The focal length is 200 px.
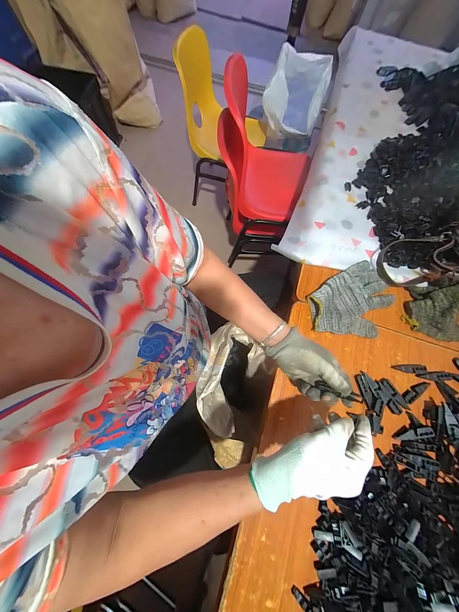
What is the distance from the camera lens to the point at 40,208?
0.122 m

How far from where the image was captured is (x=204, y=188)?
4.032 ft

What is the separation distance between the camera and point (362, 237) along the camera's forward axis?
49.1cm

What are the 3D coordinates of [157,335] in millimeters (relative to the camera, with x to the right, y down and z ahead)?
(-89, 37, 242)

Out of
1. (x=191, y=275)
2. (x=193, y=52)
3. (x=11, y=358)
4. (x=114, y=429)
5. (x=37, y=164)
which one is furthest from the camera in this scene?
(x=193, y=52)

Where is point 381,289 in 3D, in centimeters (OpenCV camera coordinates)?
(34.2, -3.7, 44.3)

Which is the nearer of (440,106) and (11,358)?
(11,358)

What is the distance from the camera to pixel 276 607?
0.298 metres

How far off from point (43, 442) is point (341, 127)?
0.925 meters

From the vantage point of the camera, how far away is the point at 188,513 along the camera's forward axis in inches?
9.22

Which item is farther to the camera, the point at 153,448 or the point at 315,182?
the point at 315,182

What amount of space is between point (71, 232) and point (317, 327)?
1.354 feet

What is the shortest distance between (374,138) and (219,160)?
1.951 feet

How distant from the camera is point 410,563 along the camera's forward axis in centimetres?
28.7

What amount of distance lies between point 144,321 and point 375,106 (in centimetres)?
93.9

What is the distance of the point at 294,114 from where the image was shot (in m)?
1.043

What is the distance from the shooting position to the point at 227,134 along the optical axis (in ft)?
1.774

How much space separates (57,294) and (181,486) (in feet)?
0.926

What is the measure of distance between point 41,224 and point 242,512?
1.111ft

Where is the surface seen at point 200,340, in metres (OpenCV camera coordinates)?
(-0.066, 0.078, 0.444)

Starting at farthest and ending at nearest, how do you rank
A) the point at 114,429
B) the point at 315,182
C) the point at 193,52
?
the point at 193,52
the point at 315,182
the point at 114,429

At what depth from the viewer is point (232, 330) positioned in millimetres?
485

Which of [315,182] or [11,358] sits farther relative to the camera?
[315,182]
